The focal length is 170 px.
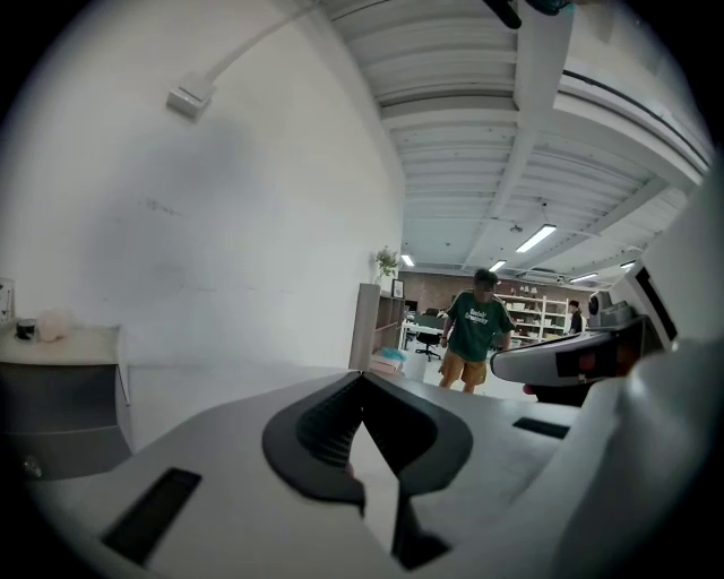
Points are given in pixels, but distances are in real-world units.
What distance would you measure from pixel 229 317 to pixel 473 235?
3.956 meters

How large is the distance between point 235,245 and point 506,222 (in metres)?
3.385

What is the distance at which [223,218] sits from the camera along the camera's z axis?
326mm

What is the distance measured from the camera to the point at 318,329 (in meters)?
0.708

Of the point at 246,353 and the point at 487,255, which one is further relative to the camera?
the point at 487,255

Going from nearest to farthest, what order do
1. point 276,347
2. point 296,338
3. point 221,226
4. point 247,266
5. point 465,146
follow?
point 221,226 → point 247,266 → point 276,347 → point 296,338 → point 465,146

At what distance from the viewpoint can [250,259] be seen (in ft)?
1.350

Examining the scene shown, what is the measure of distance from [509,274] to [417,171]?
14.589 ft

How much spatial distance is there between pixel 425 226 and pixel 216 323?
3511 millimetres

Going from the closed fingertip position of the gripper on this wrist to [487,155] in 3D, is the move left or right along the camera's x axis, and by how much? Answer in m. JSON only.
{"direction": "right", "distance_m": 1.327}

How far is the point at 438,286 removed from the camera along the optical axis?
14.737ft

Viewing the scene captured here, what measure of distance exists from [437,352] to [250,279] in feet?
14.065

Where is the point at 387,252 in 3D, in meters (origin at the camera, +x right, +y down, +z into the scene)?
(0.171, -0.235, 1.058)

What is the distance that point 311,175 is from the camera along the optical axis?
0.558 metres

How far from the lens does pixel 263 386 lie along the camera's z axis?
0.963 feet

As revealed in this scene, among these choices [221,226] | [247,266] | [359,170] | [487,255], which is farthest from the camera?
[487,255]

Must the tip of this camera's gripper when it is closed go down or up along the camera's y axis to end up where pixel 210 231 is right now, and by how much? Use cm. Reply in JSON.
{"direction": "up", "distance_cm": 18.7}

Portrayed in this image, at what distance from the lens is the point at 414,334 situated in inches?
152.12

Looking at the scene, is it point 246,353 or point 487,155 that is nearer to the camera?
point 246,353

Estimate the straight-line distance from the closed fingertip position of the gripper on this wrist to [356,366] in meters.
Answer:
0.960

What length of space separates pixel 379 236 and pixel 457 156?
4.620 ft

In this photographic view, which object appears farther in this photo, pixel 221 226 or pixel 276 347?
pixel 276 347

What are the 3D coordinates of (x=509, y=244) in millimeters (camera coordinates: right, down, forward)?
(3149, -955, 2887)

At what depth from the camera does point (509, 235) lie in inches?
100.68

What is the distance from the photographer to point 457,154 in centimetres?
140.4

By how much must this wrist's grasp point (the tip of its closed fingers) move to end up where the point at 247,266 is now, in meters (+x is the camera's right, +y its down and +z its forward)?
(-0.307, -0.116, 0.295)

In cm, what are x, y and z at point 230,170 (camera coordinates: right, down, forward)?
(-31.8, -29.4, 30.8)
